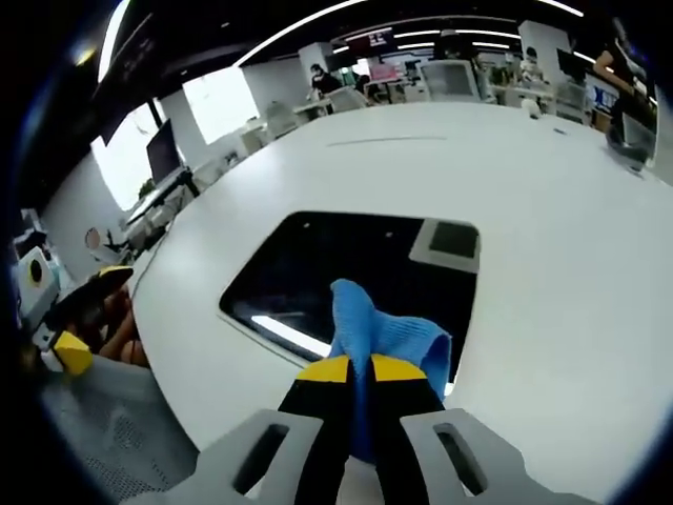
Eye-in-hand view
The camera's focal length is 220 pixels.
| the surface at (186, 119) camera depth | 314.7 centimeters. |
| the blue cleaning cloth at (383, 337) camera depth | 11.5 centimeters. |
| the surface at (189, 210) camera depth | 53.7 centimeters. |
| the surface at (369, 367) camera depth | 9.7 centimeters. |
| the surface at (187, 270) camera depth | 28.2 centimeters. |
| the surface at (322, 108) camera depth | 338.1 centimeters. |
